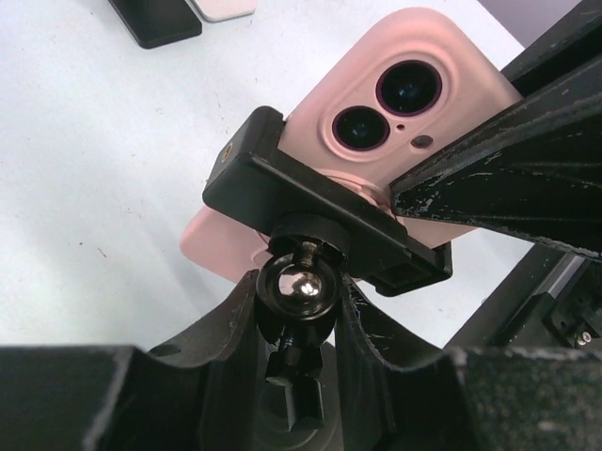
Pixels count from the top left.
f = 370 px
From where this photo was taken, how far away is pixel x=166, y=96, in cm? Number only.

35.4

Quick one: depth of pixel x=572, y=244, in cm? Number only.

10.9

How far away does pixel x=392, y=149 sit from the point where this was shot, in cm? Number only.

11.2

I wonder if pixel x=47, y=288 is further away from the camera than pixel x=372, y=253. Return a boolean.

True

